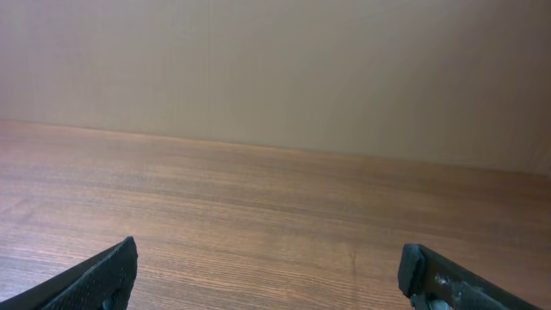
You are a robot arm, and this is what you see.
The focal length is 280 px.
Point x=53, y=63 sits 24.7in from the camera.
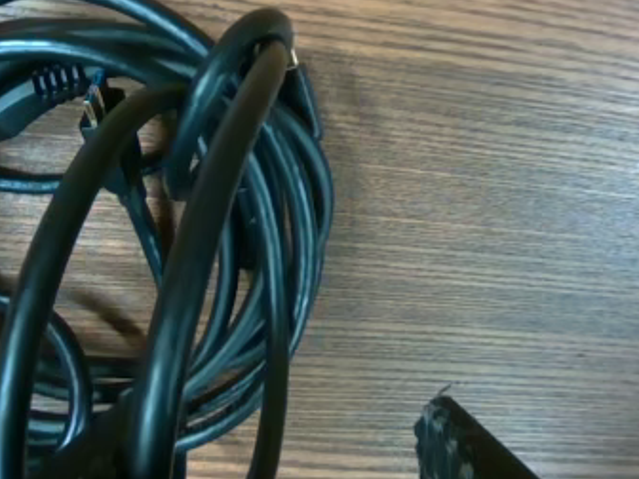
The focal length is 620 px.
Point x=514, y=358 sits 8.0in from the camera.
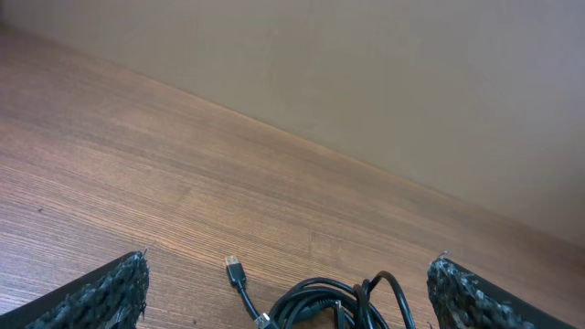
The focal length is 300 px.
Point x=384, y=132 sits 24.6in from the camera.
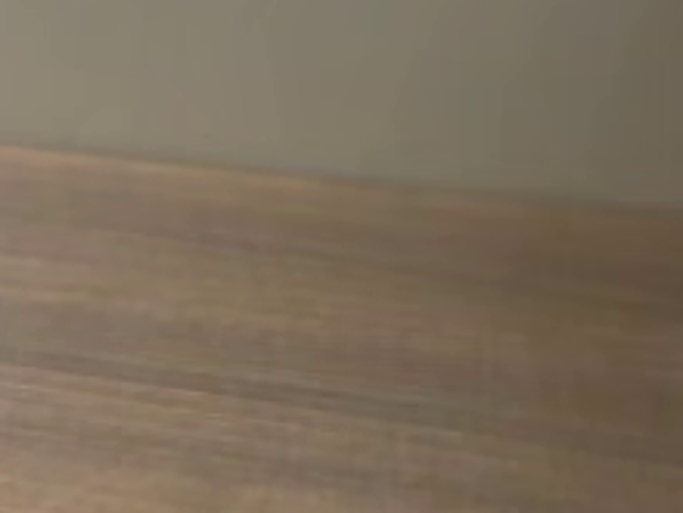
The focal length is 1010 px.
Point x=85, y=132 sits 24.8in from the camera.
